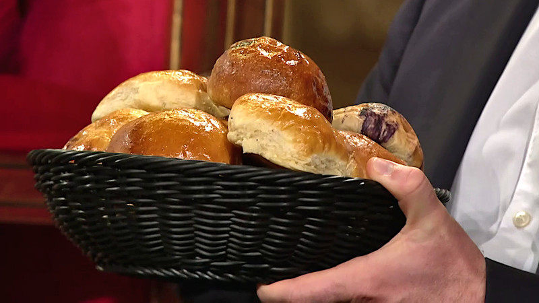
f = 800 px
Question: Give an estimate of the distance between the black wicker basket seen at [213, 217] and the basket rim seen at [114, 158]. Report lengths in mm. Reply in plain English.
Answer: About 78 mm, straight-line.

Question: The basket rim seen at [114, 158] — real length in mm? Reply in plain English.
Answer: 302 mm.

Question: Need the black wicker basket seen at [213, 217]'s length. Report lengths in mm. Reply in plain English.
Answer: I'd guess 277 mm.

Question: Depth estimate for the black wicker basket seen at [213, 217], please. Report lengths in mm. Reply in plain English.
Answer: Somewhere near 545 mm.

